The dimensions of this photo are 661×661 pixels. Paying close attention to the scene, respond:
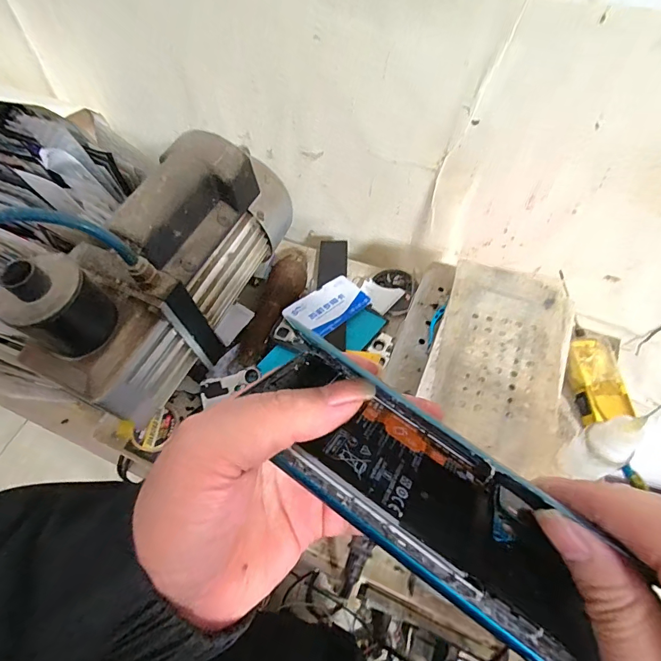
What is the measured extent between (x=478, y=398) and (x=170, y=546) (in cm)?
20.6

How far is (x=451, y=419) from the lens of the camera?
267 millimetres

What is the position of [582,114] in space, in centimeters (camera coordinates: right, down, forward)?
(20.4, -17.5, 33.1)

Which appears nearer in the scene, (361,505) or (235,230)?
(361,505)

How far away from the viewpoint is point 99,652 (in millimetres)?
134

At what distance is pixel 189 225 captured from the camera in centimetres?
35.1

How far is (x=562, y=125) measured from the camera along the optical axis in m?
0.346

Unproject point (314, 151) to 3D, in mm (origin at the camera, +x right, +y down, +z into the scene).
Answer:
(-18, -206, 470)

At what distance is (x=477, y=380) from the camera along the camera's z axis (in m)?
0.279

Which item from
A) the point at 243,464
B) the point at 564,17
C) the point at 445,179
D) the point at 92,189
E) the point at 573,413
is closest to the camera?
the point at 243,464

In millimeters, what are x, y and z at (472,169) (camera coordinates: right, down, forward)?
(142, -161, 410)

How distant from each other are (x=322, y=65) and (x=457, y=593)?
0.429 meters

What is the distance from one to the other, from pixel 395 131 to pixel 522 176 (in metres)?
0.133

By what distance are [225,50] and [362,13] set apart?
161mm

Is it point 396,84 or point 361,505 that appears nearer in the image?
point 361,505

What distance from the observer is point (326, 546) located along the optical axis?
0.352 m

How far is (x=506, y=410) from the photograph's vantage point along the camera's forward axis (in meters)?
0.268

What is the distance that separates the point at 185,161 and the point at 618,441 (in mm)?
402

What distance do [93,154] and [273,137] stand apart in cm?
30.4

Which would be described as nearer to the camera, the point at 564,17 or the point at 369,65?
the point at 564,17

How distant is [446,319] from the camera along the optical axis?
12.00 inches

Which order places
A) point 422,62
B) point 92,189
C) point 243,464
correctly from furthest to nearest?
point 92,189, point 422,62, point 243,464

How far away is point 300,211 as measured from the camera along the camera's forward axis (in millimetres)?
560
